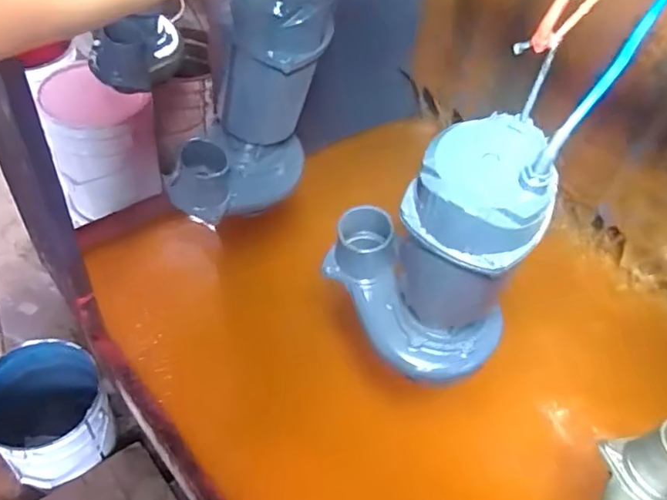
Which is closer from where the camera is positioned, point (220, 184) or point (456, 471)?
point (220, 184)

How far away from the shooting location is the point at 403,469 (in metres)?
1.22

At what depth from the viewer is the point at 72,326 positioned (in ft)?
6.13

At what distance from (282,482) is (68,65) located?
1262 millimetres

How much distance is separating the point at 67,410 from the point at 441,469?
914 millimetres

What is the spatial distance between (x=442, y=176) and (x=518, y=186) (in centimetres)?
6.5

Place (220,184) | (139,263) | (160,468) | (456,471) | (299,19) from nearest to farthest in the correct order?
(299,19), (220,184), (456,471), (139,263), (160,468)

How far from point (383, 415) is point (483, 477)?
0.24 m

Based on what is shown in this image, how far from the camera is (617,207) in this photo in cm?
139.5

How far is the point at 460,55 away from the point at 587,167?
0.50 m

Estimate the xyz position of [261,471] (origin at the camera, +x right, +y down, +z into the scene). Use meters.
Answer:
(-0.159, 0.489, 1.240)

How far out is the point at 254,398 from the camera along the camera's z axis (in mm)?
1273

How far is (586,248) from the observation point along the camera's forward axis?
5.519 feet

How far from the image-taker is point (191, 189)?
85.2 cm

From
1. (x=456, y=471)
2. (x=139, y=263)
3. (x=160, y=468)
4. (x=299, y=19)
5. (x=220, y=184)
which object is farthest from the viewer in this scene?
(x=160, y=468)

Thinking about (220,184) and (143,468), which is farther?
(143,468)

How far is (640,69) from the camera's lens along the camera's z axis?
3.995ft

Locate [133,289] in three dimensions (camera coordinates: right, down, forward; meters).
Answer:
(-0.471, 0.094, 1.341)

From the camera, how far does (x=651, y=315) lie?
159.4 cm

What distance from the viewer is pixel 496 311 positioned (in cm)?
72.2

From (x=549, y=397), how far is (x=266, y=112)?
96.1 centimetres

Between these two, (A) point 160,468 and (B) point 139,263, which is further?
(A) point 160,468

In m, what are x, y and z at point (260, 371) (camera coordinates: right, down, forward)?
(-0.165, 0.275, 1.278)
